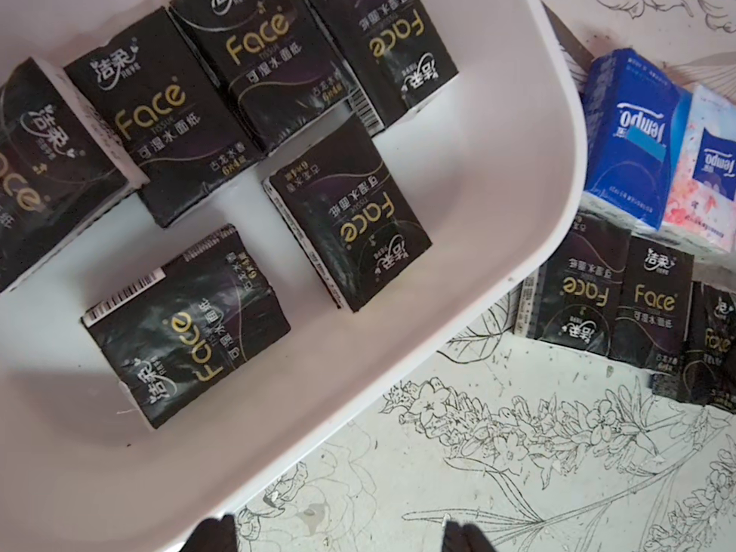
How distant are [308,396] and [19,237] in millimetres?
107

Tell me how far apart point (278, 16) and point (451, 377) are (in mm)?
172

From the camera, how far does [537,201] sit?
0.210 meters

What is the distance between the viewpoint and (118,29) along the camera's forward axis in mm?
184

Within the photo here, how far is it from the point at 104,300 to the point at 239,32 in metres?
0.104

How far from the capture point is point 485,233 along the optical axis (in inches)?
8.80

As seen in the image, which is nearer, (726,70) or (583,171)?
(583,171)

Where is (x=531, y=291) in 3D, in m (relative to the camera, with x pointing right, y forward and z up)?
(0.080, 0.256, -0.007)

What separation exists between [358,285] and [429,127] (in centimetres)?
8.5

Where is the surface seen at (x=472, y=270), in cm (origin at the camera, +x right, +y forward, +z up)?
(4.1, 20.6, 0.2)

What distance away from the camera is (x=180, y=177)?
0.182 m

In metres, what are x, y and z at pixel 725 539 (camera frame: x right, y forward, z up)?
(0.217, 0.326, -0.150)

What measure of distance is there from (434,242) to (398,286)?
0.032 metres

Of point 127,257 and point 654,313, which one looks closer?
point 127,257

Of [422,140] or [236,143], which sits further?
[422,140]

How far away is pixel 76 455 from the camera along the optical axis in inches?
7.22

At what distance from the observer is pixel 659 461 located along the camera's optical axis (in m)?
0.305

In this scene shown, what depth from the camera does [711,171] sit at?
0.903 feet

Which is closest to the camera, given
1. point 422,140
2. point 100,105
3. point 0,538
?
point 0,538

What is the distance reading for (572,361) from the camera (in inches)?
11.09

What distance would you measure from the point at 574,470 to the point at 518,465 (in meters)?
0.036

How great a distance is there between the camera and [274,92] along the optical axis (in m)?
0.193

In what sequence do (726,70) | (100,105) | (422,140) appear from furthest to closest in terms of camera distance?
(726,70), (422,140), (100,105)
